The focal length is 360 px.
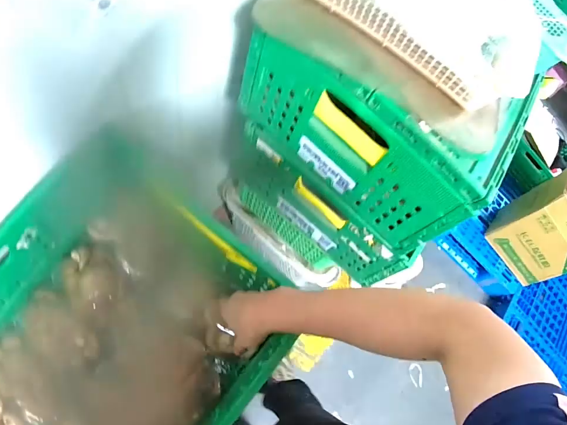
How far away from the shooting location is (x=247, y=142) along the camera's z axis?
2.225 ft

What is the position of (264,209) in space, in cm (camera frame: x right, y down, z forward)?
(-5.7, -1.0, 106.4)

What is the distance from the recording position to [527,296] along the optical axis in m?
1.389

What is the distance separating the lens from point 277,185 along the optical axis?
74.5 cm

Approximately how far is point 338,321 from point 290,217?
45.8 centimetres

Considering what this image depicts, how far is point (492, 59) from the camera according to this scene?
48.0 centimetres

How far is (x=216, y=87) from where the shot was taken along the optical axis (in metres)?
0.664

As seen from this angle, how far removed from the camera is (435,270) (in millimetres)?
1645

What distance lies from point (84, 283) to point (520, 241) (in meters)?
1.490

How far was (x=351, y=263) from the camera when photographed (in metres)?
0.754

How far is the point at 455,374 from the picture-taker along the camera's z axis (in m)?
0.247

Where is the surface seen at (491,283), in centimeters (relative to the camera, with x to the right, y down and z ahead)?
(94.7, 32.9, 143.4)

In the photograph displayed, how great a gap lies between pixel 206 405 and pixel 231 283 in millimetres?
206

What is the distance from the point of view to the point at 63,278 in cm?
52.6

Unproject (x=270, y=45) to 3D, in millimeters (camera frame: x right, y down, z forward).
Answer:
(-21, -232, 466)
